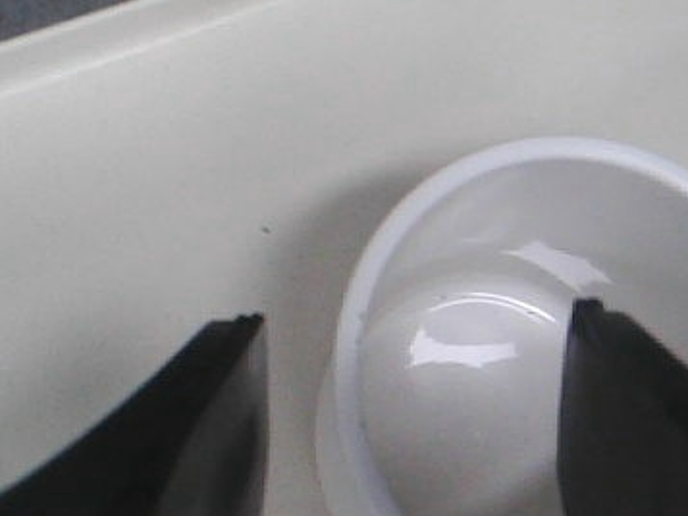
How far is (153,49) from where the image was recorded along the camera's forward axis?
0.268 m

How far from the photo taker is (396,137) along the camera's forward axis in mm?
270

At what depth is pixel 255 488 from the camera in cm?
11.6

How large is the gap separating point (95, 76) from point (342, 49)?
7.0cm

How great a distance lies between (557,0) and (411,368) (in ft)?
0.419

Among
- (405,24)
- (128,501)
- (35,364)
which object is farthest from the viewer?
(405,24)

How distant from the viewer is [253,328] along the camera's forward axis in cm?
11.6

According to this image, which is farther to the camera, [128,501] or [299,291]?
[299,291]

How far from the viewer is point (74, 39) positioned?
259 mm

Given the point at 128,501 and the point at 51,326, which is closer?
the point at 128,501

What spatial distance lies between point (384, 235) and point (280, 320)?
0.279ft

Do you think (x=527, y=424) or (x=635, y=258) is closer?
(x=635, y=258)

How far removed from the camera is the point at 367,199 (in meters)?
0.264

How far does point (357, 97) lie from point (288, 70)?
2.1 centimetres

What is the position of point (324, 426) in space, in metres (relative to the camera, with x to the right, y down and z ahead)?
(-0.005, 0.042, 0.244)

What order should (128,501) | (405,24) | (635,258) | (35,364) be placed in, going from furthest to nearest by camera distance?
(405,24)
(35,364)
(635,258)
(128,501)

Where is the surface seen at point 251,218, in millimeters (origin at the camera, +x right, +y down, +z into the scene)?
(-25, -11, 259)

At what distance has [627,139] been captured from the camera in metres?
0.280

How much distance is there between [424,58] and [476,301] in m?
0.076

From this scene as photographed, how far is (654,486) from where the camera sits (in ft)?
0.305

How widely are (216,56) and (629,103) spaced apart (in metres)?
0.126

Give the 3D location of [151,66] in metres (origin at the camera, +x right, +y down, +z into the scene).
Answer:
(-0.054, -0.054, 0.267)

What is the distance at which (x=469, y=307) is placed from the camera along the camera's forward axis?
0.256m
